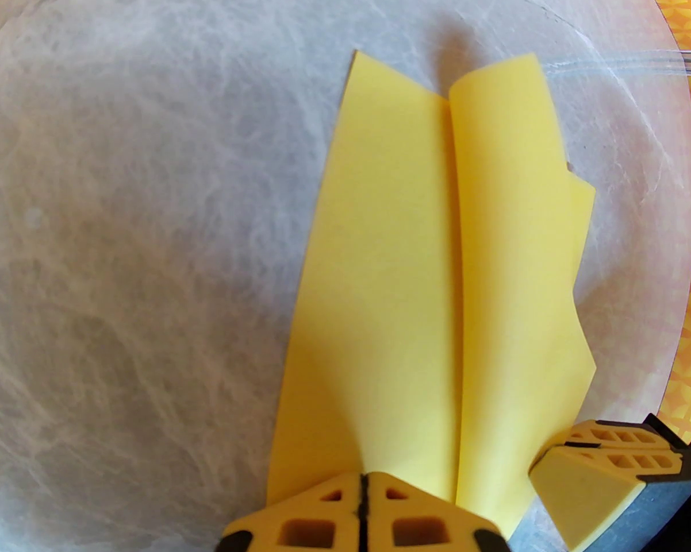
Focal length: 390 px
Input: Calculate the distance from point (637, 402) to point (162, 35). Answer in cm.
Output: ~40.9 centimeters
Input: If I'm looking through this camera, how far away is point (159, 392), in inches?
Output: ~2.4 inches
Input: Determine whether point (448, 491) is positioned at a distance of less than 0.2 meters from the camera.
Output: Yes
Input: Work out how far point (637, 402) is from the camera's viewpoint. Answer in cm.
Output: ~26.7 centimeters
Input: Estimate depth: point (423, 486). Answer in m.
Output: ~0.102 meters
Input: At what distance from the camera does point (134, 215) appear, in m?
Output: ~0.055 meters
